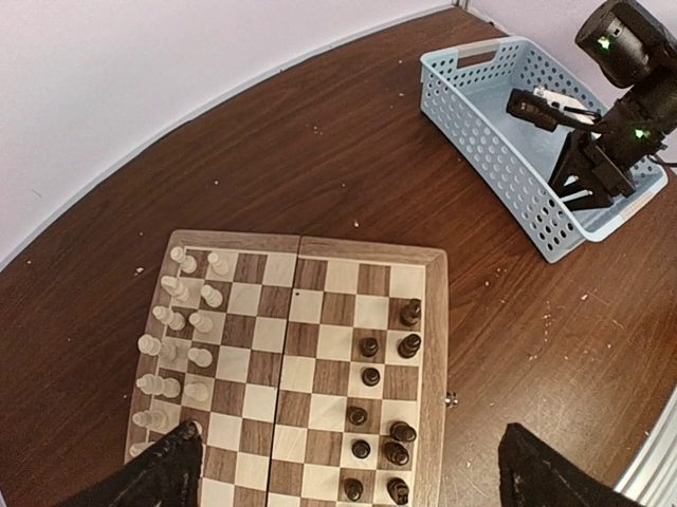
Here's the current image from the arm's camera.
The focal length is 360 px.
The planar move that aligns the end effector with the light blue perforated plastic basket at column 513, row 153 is 161 millimeters to the right and 56 millimeters up.
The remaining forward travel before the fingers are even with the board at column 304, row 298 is 215 millimeters.
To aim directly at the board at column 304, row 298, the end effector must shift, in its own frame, down.
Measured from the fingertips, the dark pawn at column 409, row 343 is 184 millimeters away.
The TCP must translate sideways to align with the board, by 43 millimeters to the left.
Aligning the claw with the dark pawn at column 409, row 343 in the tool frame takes 45 millimeters to the right and 82 millimeters down.
